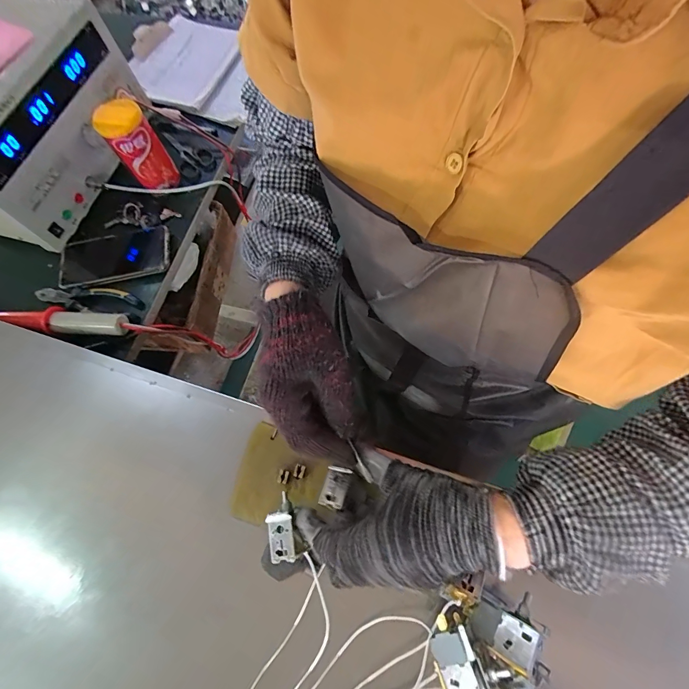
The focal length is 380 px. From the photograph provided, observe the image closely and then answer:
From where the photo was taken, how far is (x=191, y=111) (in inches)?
26.13

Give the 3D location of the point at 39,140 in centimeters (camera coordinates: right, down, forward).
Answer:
(-41.6, -27.8, 51.9)

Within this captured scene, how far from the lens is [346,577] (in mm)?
279

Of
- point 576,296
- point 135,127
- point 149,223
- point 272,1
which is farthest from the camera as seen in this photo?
point 149,223

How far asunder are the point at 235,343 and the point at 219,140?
2.529ft

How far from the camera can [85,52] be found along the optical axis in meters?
0.553

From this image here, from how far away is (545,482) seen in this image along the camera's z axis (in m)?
0.265

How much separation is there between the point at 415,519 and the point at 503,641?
5.29 inches

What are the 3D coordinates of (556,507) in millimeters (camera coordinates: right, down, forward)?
(140, 108, 252)

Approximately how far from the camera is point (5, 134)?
483mm

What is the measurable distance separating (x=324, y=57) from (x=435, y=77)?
0.063 m

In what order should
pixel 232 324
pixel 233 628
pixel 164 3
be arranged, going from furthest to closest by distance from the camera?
pixel 164 3
pixel 232 324
pixel 233 628

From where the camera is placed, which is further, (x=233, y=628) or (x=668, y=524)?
(x=233, y=628)

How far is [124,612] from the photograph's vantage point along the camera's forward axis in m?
0.400

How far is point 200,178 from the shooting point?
64.0cm

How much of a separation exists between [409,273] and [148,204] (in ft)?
1.746

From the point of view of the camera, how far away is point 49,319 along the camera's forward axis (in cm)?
51.8

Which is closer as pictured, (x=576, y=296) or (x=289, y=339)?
(x=576, y=296)

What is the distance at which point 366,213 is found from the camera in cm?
24.5

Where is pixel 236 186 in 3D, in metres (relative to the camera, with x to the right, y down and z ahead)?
(-0.196, -0.288, 0.691)

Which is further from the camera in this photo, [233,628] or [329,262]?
[233,628]

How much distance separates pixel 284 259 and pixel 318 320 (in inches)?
2.64

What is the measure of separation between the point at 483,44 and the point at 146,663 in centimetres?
56.5
